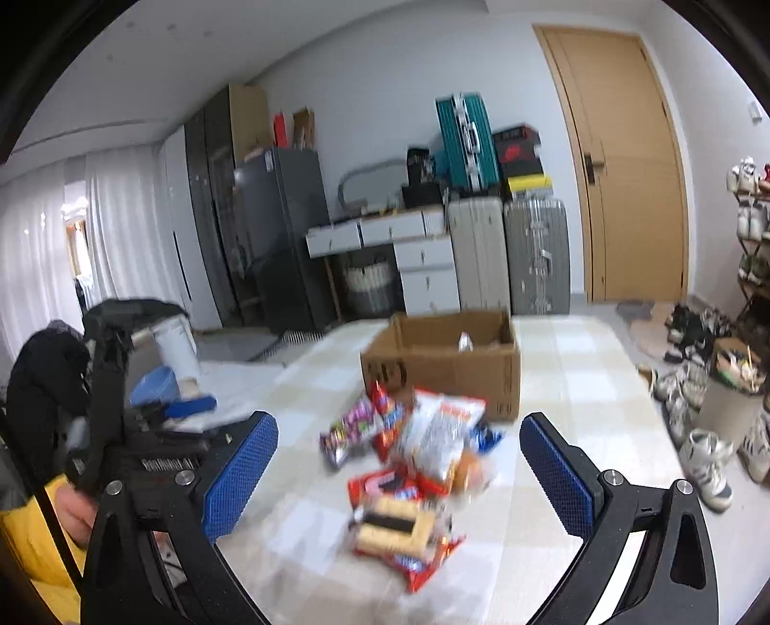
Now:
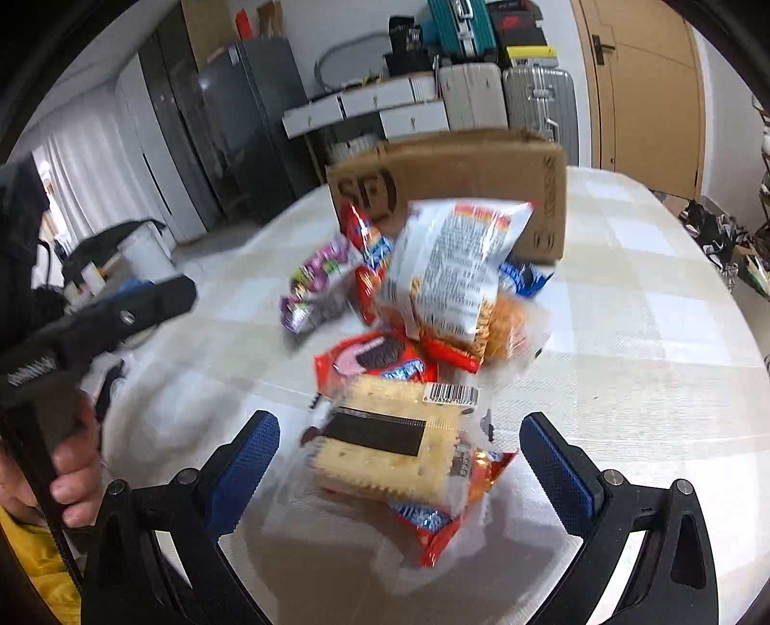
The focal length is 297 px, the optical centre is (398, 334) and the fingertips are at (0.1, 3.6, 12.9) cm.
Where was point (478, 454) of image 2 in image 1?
[442, 537]
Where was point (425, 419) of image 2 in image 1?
[415, 517]
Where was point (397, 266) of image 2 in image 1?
[405, 438]
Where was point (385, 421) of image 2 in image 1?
[394, 518]
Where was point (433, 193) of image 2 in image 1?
[430, 384]
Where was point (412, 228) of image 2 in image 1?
[415, 417]
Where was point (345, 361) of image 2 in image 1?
[370, 486]
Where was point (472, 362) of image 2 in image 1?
[444, 492]
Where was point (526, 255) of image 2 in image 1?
[492, 417]
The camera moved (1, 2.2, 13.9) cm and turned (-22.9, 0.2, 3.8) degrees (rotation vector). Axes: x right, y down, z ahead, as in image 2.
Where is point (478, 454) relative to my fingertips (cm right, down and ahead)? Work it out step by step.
Match in image 1: (442, 537)
Lens distortion: too large to triangulate
Depth: about 10.9 cm
Right of the camera: about 3.2 cm
Down from the camera: about 4.8 cm
From the fingertips = (right, down, depth) - fingertips = (3.2, 4.8, 10.9) - (0.1, 3.6, 12.9) = (3.1, 1.2, -2.0) cm
Would closing now pinch that exact spot? maybe
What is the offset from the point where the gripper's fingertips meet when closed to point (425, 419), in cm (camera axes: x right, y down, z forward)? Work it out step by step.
Match in image 1: (415, 517)
Lens distortion: too large to triangulate
Depth: about 11.8 cm
Right of the camera = (x - centre x) * depth / focal length = (425 - 398) * 11.8 / 297 = 1.1 cm
Down from the camera = (y - centre y) * depth / focal length = (419 - 334) * 11.8 / 297 = 3.4 cm
From the fingertips = (right, down, depth) - fingertips = (1.1, 3.4, 11.8) - (0.1, 3.6, 12.9) = (1.0, -0.2, -1.1) cm
Would closing now pinch that exact spot? yes
